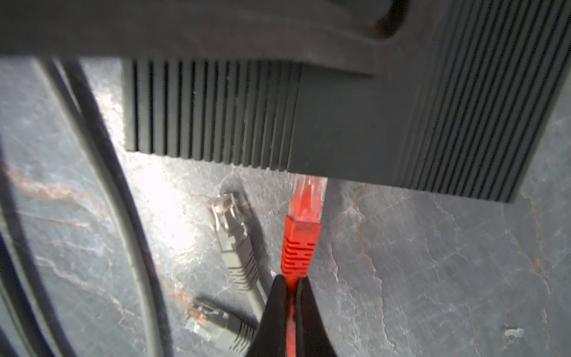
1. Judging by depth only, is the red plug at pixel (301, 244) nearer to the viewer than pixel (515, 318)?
yep
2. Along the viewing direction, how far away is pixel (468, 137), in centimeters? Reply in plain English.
Roughly 7 centimetres from the viewpoint.
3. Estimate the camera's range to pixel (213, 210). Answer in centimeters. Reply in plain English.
It's roughly 10 centimetres from the lens.
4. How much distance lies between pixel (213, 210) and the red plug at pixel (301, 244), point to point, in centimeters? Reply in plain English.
That's roughly 4 centimetres.
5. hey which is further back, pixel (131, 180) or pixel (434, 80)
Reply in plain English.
Pixel (131, 180) is the farther one.
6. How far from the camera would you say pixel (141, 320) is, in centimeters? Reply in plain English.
Approximately 11 centimetres.
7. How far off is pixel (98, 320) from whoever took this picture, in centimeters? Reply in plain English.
Around 11 centimetres.
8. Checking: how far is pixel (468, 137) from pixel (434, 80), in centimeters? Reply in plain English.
approx 2 centimetres
